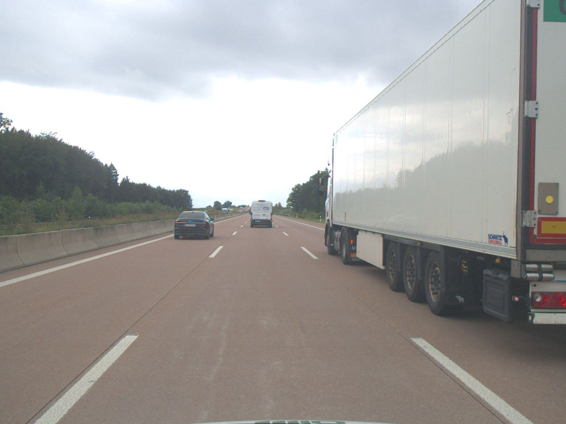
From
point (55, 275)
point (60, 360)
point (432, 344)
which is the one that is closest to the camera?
point (60, 360)

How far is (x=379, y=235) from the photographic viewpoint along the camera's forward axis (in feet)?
41.8

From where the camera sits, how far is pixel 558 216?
5105 mm

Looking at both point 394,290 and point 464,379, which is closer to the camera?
point 464,379

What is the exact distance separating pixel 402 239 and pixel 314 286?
218cm

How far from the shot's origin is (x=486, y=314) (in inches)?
279

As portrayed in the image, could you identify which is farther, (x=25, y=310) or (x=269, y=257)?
(x=269, y=257)

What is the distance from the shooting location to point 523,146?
5.83 meters

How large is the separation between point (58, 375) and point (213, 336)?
6.95 ft

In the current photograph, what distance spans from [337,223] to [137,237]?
1358 centimetres

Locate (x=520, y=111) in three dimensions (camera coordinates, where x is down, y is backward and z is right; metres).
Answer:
(-0.97, -5.86, 2.42)

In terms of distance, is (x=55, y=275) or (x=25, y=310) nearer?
(x=25, y=310)

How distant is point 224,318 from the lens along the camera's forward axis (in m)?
8.26

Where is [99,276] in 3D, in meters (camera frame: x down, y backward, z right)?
(1.40, -12.86, -4.15)

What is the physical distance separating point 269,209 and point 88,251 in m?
31.2

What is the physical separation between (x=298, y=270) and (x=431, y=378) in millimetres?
9574

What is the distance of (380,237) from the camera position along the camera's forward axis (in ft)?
41.3

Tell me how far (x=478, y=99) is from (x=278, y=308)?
432cm

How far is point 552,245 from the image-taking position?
5.29m

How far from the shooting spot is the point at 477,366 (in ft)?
19.1

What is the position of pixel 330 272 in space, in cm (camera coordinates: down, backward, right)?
(147, -1460, 122)

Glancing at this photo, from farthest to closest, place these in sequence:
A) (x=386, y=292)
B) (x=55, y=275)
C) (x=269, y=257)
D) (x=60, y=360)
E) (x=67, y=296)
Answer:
(x=269, y=257)
(x=55, y=275)
(x=386, y=292)
(x=67, y=296)
(x=60, y=360)

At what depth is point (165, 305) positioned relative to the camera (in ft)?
30.3
